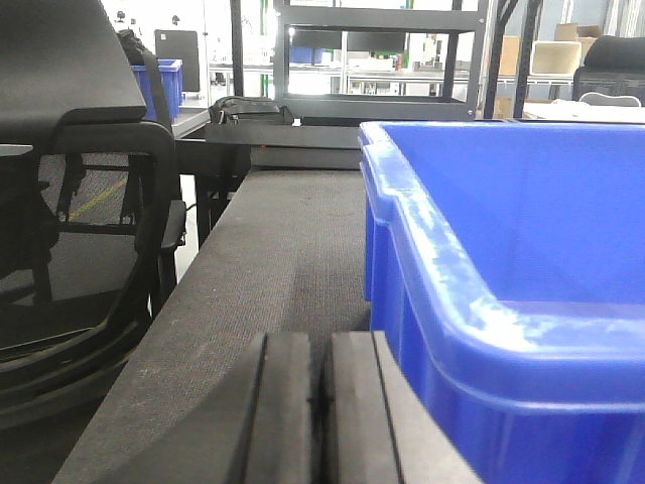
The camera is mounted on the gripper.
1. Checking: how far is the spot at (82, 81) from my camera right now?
Around 60.5 centimeters.
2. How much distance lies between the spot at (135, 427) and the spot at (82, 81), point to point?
Around 44.0 centimeters.
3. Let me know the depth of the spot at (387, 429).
Around 7.4 centimeters.
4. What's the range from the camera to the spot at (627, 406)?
Around 11.5 centimeters.
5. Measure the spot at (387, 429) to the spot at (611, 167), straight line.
Around 43.7 centimeters.
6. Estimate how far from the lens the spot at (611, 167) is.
Around 42.8 centimeters.
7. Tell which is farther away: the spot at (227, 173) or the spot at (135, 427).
The spot at (227, 173).
